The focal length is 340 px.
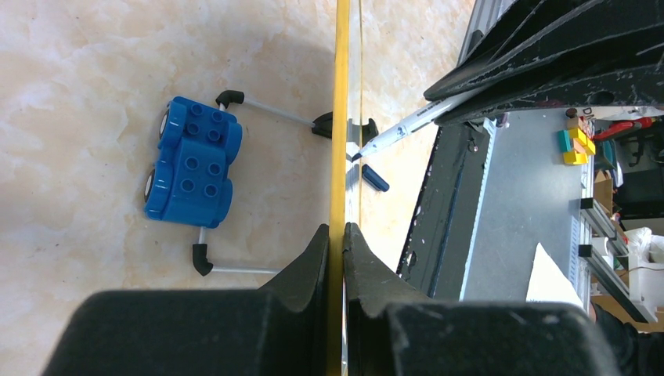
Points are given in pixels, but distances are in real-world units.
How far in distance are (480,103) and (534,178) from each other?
581 mm

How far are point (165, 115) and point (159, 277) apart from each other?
123 mm

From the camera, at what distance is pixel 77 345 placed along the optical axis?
0.039 metres

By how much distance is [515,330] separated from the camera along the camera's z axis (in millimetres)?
38

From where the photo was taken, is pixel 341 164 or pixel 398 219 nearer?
pixel 341 164

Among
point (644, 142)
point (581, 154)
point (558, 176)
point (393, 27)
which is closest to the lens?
point (393, 27)

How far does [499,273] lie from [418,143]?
253 millimetres

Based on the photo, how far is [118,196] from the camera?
23.8 cm

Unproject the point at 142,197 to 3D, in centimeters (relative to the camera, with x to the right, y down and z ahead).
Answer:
(-14.4, 0.7, 24.8)

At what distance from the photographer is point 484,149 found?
1.839 feet

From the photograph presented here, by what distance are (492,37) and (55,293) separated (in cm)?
30.7

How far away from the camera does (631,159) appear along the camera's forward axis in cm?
370.8

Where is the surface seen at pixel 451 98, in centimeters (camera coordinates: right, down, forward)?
(6.3, -5.0, 18.6)

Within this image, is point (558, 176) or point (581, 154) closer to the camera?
point (558, 176)

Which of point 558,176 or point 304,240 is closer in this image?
point 304,240

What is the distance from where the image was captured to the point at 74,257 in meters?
0.218

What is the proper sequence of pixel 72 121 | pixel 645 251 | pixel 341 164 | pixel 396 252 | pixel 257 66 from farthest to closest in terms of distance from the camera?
pixel 645 251, pixel 396 252, pixel 257 66, pixel 72 121, pixel 341 164

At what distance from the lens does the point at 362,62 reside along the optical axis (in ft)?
1.366

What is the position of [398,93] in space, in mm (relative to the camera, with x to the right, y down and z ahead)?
(82, -126, 452)

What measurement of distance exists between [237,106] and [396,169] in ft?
0.690

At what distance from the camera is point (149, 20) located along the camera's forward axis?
269 mm

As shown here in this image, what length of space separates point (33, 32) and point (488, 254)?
566 millimetres

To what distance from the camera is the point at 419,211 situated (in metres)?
0.439
